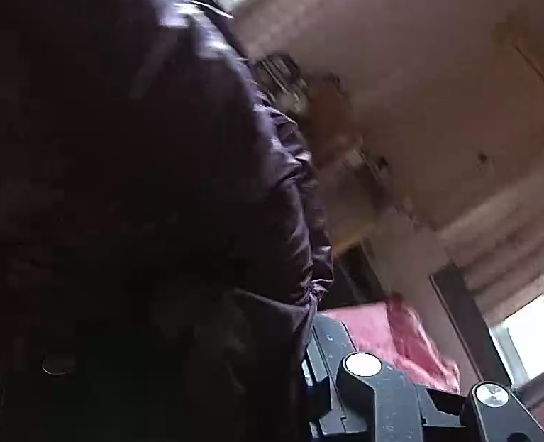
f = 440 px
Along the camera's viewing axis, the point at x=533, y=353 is 247 centimetres out.
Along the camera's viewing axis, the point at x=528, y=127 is 250 centimetres out.
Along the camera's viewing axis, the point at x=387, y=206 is 289 centimetres out.
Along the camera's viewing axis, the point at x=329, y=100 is 227 centimetres out.
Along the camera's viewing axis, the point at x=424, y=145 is 281 centimetres out.
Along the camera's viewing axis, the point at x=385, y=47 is 221 centimetres out.
